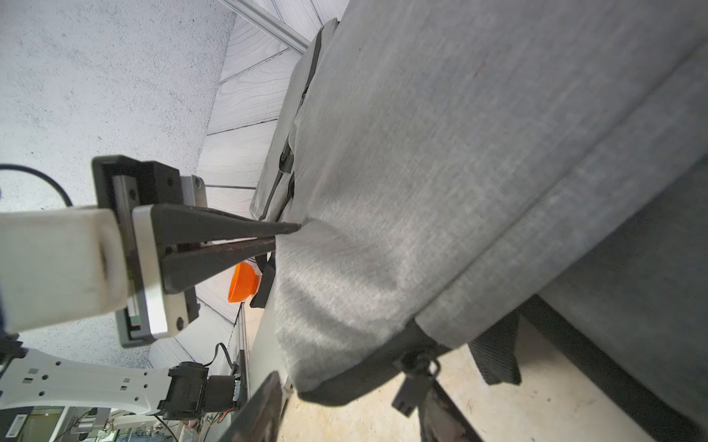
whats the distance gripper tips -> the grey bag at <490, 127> 9.1 cm
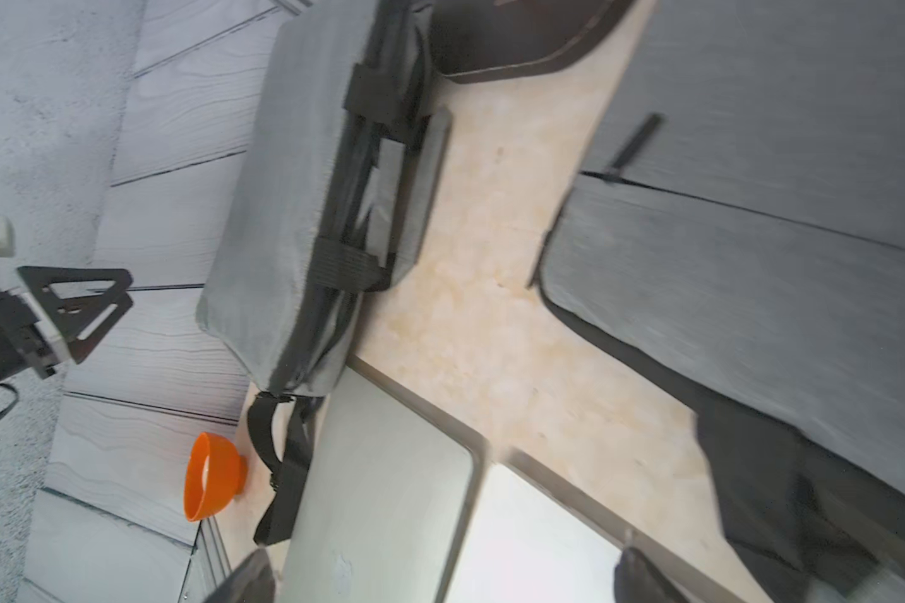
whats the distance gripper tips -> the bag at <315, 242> 28.7 cm
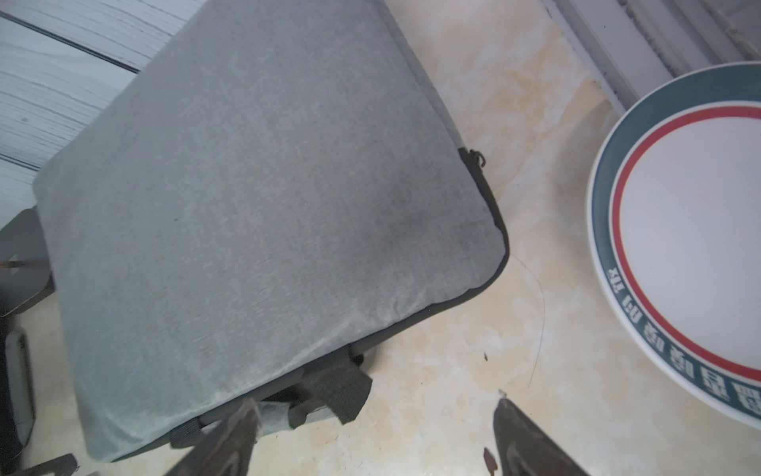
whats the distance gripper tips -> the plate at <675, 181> 20.2 cm
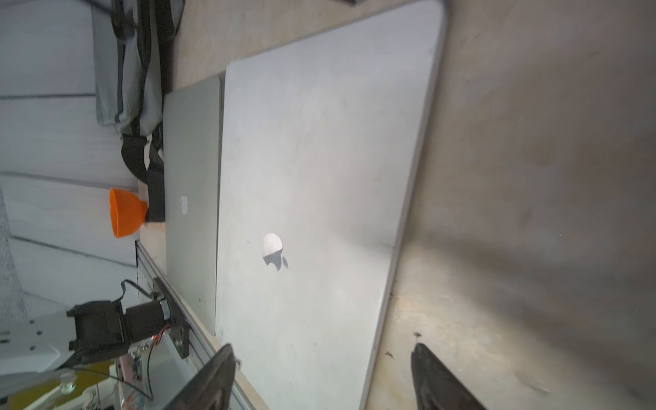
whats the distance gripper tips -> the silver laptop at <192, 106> 30.5 cm
